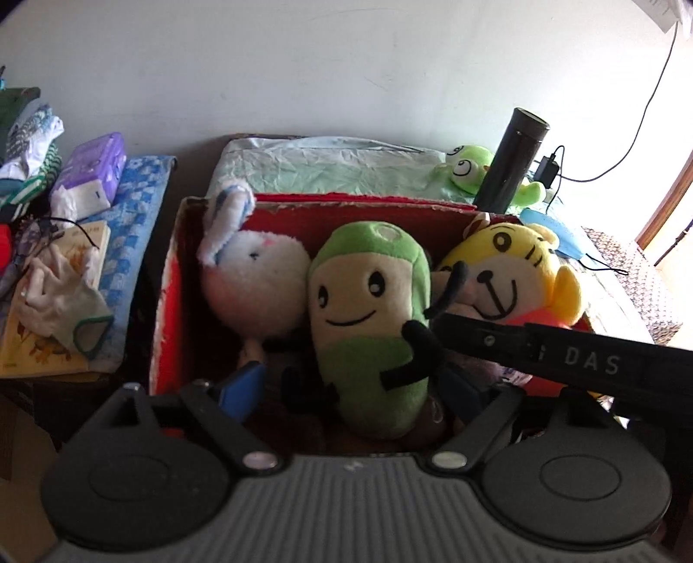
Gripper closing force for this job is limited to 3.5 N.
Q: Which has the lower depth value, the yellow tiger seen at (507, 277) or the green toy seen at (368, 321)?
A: the green toy
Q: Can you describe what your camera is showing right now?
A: My gripper is in front of a red box holding several plush toys, with cloth items and a purple packet on a surface to the left and a pale wall behind.
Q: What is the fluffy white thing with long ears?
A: It is a plush bunny.
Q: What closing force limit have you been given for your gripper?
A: My gripper's closing force is limited to 3.5 N.
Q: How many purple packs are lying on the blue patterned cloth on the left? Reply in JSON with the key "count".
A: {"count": 1}
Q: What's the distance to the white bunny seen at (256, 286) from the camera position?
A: 0.187 meters
